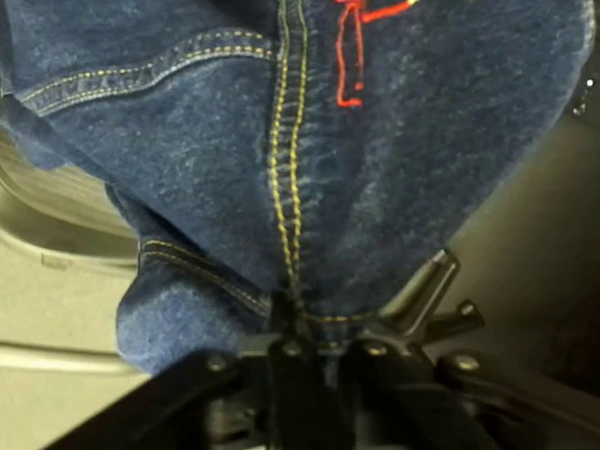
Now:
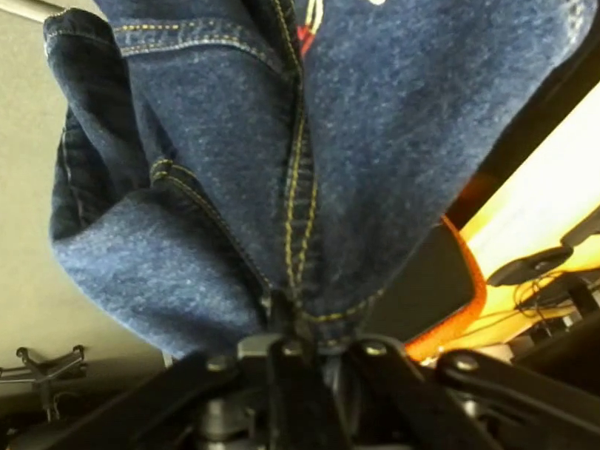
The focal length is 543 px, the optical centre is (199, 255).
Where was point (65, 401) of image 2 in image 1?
out of view
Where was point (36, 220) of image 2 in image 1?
out of view
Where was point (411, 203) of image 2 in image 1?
moved
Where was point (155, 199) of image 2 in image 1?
moved
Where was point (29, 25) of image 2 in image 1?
[61, 289]
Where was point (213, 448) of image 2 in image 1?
moved
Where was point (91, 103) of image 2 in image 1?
moved
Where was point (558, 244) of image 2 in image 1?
out of view
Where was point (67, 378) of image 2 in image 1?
out of view
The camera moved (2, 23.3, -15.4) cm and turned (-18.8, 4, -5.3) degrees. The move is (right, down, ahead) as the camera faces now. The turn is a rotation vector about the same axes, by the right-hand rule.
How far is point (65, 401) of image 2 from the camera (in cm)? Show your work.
In image 1: out of view, so can't triangulate
Depth by eye ≈ 409.6 cm
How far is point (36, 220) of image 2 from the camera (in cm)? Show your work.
In image 1: out of view, so can't triangulate
Depth by eye ≈ 233.0 cm
